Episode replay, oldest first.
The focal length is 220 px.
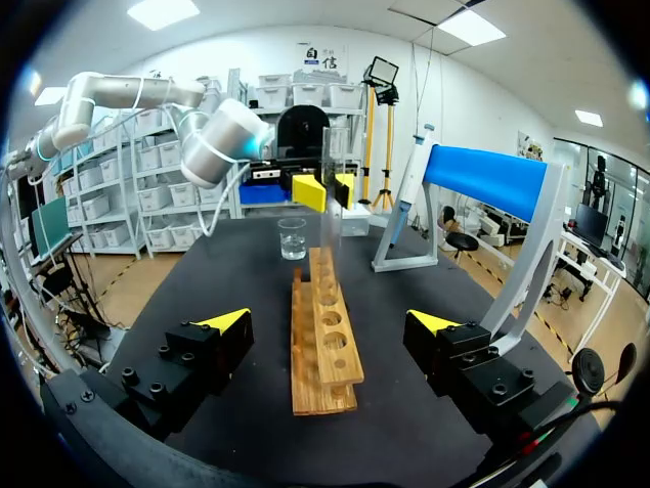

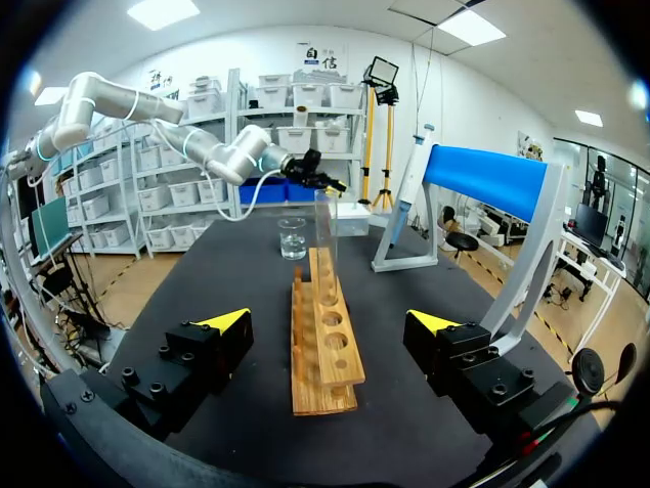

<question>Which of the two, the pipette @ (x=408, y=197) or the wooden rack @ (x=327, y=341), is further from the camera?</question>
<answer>pipette</answer>
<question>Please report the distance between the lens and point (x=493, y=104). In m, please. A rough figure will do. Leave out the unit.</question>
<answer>2.1</answer>
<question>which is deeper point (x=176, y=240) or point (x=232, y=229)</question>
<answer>point (x=176, y=240)</answer>
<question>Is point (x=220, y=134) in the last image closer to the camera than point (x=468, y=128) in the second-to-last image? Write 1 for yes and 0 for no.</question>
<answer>1</answer>
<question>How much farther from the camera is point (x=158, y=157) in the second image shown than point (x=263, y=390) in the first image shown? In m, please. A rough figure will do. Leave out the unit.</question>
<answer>1.3</answer>
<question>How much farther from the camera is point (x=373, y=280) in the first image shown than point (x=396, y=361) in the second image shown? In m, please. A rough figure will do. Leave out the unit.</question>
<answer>0.2</answer>
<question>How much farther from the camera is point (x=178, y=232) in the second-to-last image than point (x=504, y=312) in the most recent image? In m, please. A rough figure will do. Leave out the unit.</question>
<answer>1.7</answer>
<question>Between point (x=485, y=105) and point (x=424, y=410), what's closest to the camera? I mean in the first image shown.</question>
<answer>point (x=424, y=410)</answer>
